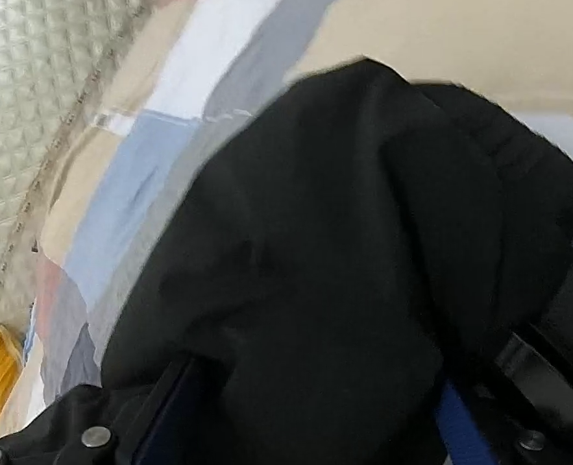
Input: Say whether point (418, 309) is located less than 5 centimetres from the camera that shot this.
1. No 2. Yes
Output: 1.
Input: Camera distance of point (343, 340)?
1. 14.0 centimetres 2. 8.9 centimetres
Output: 2.
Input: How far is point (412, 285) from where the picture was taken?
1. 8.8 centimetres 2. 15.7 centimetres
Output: 1.
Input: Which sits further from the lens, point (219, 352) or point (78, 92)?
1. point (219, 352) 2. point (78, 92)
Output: 2.
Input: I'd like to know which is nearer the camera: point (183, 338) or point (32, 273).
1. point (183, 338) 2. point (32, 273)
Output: 1.
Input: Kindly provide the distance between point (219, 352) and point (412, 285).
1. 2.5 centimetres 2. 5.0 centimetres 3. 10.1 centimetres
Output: 2.
